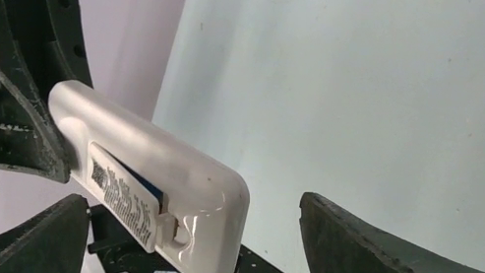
(1) Can you tell me the distance from the gripper's fingers to the small label located at [126, 197] in centimetres? Round it.
Solution: 4
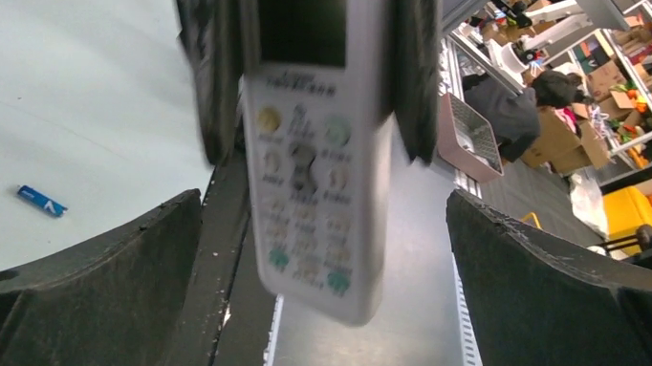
(2) Can you tell me the distance from the gripper's fingers to the blue battery in centimetres? Round it.
Solution: 36
